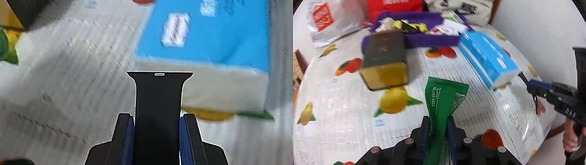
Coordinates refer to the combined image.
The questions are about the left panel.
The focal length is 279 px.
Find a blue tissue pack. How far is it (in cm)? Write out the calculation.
Location: (212, 19)
Edges: (146, 20), (270, 28)
Size in the image = √((270 − 146)² + (28 − 20)²) = 124 px
Physical size ≈ 8.6 cm
Distance = focal length × physical size ÷ size in the image = 279 × 8.6 ÷ 124 = 19.4 cm
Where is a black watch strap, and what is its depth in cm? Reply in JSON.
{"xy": [158, 132], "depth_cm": 12.2}
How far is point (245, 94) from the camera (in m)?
0.178
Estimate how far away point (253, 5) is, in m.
0.186
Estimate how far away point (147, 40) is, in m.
0.184
